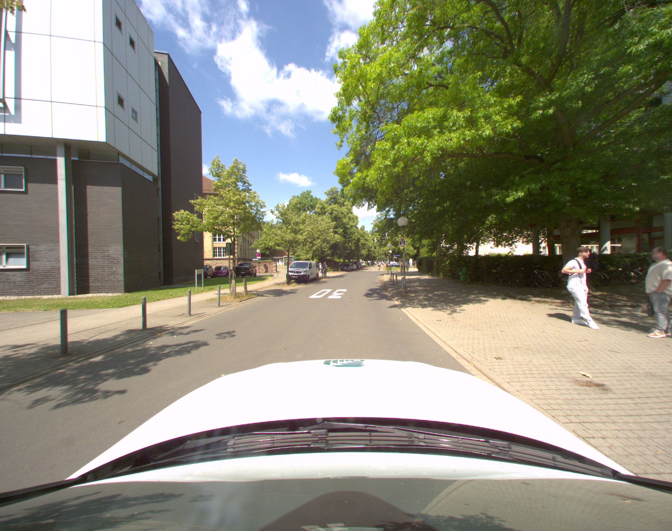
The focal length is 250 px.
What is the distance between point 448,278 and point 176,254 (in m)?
21.9

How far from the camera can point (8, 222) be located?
41.0ft

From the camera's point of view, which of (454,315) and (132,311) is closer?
(454,315)

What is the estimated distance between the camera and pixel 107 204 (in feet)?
44.1

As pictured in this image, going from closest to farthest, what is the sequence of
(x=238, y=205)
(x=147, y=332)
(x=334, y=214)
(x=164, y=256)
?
1. (x=147, y=332)
2. (x=238, y=205)
3. (x=164, y=256)
4. (x=334, y=214)

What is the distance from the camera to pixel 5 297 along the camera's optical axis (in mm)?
12085

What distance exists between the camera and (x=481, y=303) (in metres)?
8.59

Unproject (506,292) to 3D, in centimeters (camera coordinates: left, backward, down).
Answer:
(-703, -1068, 120)

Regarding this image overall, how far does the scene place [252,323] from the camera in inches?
254

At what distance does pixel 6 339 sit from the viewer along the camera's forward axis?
523 cm

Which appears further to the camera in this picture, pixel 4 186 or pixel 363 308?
pixel 4 186

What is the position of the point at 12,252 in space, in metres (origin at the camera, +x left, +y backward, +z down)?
(16.74, -12.84, -0.57)

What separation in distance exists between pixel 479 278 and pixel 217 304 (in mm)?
15750

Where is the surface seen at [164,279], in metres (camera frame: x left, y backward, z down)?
(13.58, -19.34, 1.15)

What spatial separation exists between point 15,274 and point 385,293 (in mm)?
18634

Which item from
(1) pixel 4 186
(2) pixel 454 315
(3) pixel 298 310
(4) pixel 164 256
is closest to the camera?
(2) pixel 454 315

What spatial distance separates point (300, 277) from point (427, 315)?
15.5 metres

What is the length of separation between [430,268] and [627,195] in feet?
70.3

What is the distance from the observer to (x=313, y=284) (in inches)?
761

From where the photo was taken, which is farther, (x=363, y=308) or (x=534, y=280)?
(x=534, y=280)

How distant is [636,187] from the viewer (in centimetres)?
725

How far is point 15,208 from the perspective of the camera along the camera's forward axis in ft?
41.1

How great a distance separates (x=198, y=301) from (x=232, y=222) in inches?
151
